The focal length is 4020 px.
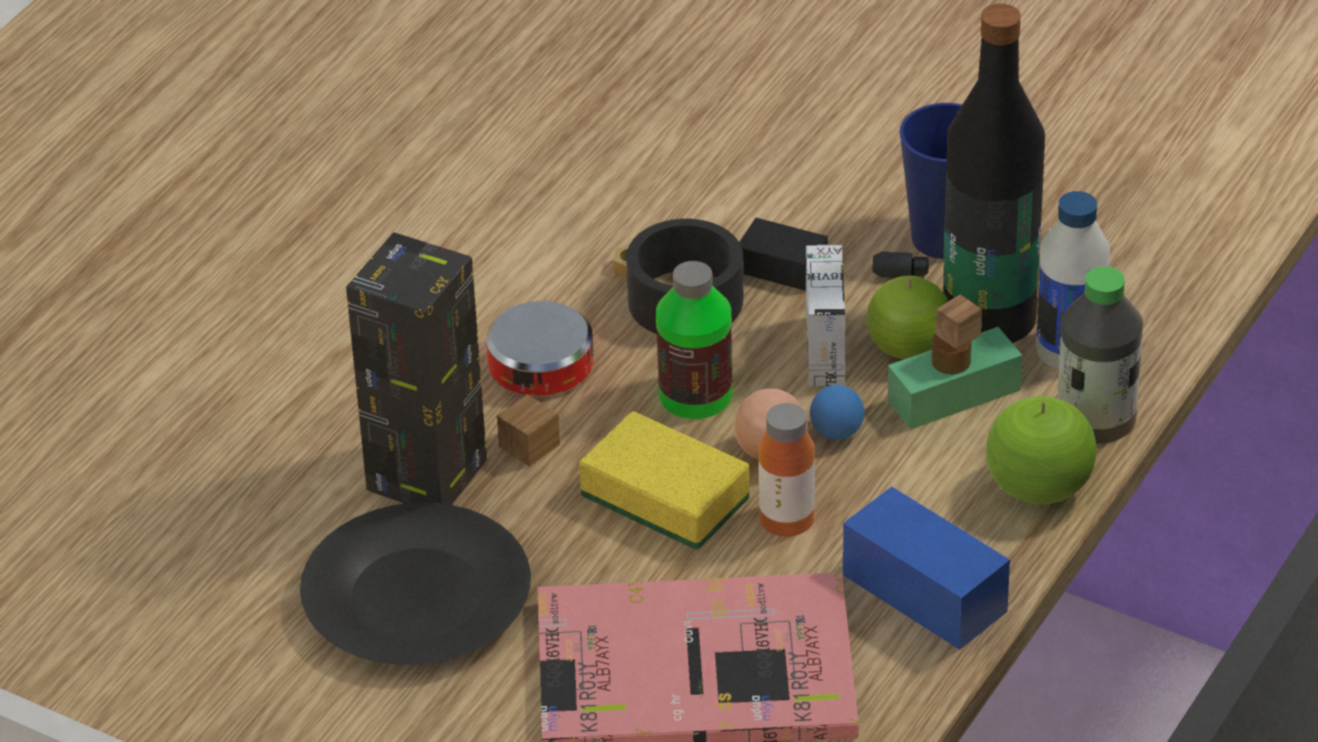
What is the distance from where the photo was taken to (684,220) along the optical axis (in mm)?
3269

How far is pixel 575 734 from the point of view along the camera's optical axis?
9.481ft

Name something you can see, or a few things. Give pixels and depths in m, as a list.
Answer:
- block (958, 322): 3.107 m

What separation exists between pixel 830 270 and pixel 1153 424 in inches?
11.05

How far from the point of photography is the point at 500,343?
10.438ft

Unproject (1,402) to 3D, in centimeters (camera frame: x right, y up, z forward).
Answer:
(-52.3, -2.5, 319.7)

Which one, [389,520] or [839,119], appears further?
[839,119]

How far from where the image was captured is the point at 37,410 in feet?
10.462

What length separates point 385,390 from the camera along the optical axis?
302.3 centimetres

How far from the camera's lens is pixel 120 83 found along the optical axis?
11.503 feet

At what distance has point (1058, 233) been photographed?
312.4cm

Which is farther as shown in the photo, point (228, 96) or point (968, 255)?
point (228, 96)

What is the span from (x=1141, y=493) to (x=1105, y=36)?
738 millimetres

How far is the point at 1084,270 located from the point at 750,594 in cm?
38.3

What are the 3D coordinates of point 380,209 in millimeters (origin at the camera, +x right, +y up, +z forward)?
(-233, 135, 3366)

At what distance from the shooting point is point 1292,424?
3.951m

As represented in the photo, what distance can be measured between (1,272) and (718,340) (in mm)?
626

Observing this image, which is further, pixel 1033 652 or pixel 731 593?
pixel 1033 652
